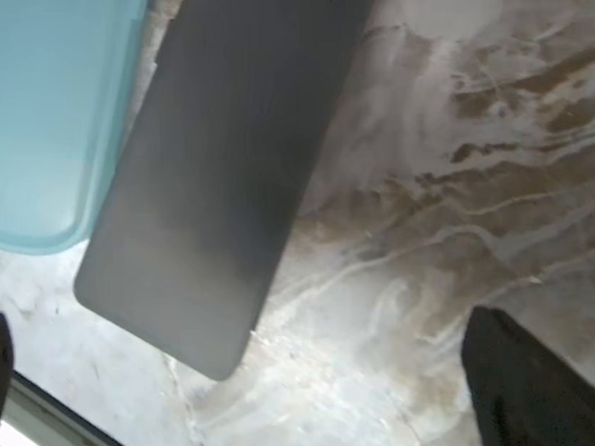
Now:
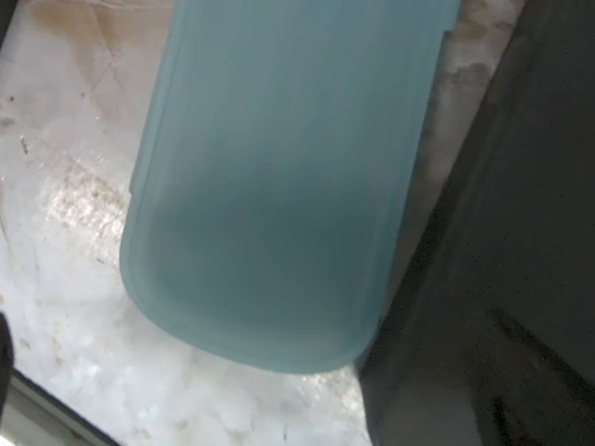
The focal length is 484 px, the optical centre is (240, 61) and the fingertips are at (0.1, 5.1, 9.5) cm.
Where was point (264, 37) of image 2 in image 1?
[20, 35]
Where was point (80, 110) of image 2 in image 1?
out of view
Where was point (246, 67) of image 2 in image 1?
[9, 55]
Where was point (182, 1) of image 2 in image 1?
out of view
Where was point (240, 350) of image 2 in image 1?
[9, 241]
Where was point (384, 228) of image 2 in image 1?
[90, 150]
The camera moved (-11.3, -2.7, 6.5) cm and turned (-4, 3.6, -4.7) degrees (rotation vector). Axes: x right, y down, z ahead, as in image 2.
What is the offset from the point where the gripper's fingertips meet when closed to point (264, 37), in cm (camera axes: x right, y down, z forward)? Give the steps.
Same point in image 1: (20, 35)
Lens distortion: small
Without the rotation = (20, 35) rotated by (4, -3.6, 4.7) degrees = (-15, -20)
Parallax in x = -15 - 264 = -279 px
Pixels from centre = -15 - 240 = -255 px
Depth = (focal length * move right - pixels from centre * move ahead) / parallax = (484 * (-11.3) - (-255) * 6.5) / (-279) = (-5469.2 - (-1657.5)) / (-279) = -3811.7 / (-279) = 13.7 cm
Right of the camera = (x - centre x) * depth / focal length = (264 - 240) * 13.7 / 484 = 0.7 cm
Down from the camera = (y - centre y) * depth / focal length = (37 - 61) * 13.7 / 484 = -0.7 cm
From the fingertips = (right, down, depth) - fingertips = (0.7, -0.7, 13.7) - (0.1, 5.1, 9.5) = (0.6, -5.8, 4.2) cm
Between the fingers? no
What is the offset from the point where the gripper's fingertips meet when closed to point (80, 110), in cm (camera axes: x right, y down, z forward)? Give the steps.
Same point in image 1: out of view, so can't triangulate
Depth: about 15.7 cm
Right of the camera = (x - centre x) * depth / focal length = (80 - 240) * 15.7 / 484 = -5.2 cm
Down from the camera = (y - centre y) * depth / focal length = (110 - 61) * 15.7 / 484 = 1.6 cm
From the fingertips = (right, down, depth) - fingertips = (-5.2, 1.6, 15.7) - (0.1, 5.1, 9.5) = (-5.3, -3.5, 6.2) cm
Between the fingers? no
